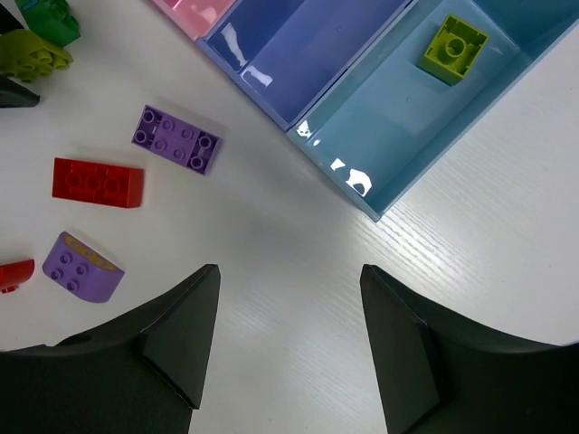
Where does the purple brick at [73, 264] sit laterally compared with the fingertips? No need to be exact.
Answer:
0.18m to the left
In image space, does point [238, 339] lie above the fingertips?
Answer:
No
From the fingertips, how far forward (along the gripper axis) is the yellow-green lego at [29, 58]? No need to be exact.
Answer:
About 0.19m
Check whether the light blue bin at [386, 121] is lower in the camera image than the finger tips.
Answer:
No
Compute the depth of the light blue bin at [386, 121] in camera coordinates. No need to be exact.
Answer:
About 0.27m
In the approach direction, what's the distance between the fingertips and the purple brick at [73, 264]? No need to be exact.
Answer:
About 0.08m
